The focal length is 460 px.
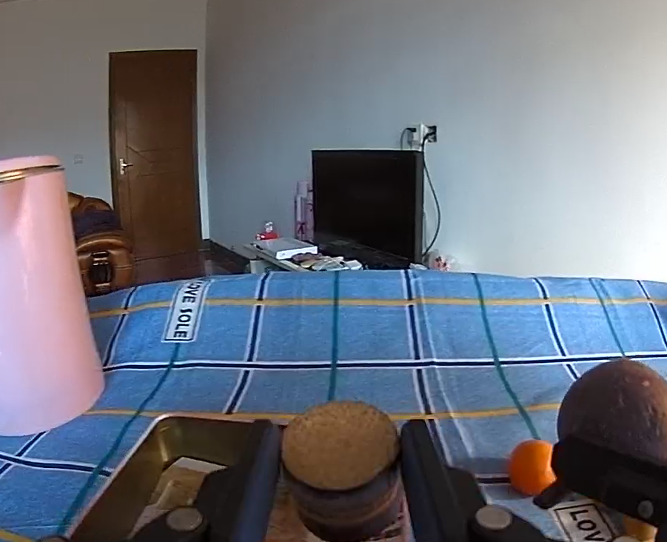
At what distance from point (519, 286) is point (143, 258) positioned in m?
4.258

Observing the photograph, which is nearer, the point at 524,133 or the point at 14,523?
the point at 14,523

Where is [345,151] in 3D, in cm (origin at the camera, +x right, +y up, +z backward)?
(5.3, 54.5, -201.2)

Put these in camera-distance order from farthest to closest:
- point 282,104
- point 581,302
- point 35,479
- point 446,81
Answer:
point 282,104 > point 446,81 > point 581,302 > point 35,479

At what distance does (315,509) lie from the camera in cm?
11.2

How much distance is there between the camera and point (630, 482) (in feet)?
0.306

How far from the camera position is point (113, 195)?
12.850 ft

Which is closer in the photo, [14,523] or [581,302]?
[14,523]

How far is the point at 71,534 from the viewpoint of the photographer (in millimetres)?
151

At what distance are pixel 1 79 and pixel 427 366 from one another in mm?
4432

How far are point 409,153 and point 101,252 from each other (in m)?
2.361

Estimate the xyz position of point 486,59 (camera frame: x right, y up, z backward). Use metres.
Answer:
(0.555, 0.791, -1.475)

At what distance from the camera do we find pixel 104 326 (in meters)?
0.448

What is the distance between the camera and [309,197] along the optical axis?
8.036 feet

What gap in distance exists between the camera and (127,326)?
445 millimetres

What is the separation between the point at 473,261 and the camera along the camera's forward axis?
5.574ft

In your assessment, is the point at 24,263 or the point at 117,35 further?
the point at 117,35

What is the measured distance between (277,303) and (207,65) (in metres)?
4.292

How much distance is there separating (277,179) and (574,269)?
7.072 feet

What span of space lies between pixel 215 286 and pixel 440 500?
42.4 cm

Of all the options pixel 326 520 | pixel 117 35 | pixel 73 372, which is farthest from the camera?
pixel 117 35

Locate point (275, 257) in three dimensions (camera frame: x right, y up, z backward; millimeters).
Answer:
(-284, 69, -2222)

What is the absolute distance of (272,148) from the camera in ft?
10.041
